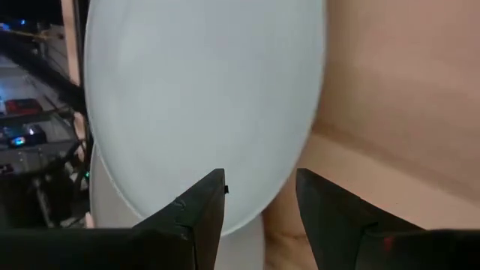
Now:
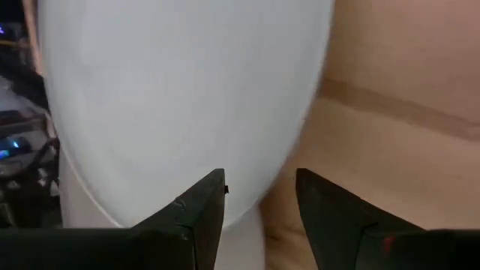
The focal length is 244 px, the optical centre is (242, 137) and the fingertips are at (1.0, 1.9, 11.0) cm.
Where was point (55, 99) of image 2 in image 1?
[92, 106]
